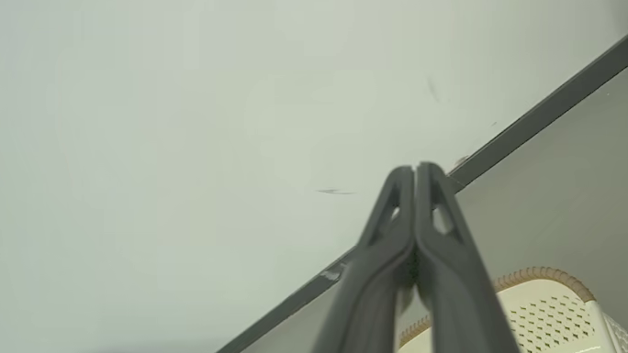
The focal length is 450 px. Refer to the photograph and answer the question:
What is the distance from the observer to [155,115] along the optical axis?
0.69 meters

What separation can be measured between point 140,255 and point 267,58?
0.53m

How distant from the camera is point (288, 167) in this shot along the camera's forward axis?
75.3cm

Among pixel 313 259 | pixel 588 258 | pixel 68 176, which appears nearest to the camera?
pixel 588 258

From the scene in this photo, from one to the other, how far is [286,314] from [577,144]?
2.436 feet

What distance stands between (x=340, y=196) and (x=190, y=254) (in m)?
0.33

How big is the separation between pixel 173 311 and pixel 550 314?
87.9 centimetres

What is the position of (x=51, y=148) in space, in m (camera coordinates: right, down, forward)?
(-0.388, -0.044, 0.751)

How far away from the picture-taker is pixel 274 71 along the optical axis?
62.3cm

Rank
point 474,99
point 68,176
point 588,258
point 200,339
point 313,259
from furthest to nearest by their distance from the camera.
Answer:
point 200,339 > point 313,259 > point 68,176 > point 474,99 > point 588,258

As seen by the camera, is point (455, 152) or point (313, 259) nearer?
point (455, 152)

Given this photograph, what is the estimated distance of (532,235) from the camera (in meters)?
0.60

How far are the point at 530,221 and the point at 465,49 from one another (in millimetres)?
261

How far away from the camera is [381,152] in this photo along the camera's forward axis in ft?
2.36

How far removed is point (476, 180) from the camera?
2.436ft

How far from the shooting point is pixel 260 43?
0.60 metres

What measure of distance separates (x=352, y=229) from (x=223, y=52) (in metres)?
0.41

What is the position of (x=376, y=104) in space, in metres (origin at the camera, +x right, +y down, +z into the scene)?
(0.094, -0.104, 0.652)

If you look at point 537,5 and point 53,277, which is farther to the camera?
point 53,277

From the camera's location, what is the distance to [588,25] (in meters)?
0.54

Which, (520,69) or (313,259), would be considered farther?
(313,259)

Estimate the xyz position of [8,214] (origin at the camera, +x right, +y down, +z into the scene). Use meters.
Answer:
(-0.519, 0.064, 0.872)

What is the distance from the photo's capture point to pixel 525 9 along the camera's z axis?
1.739 feet
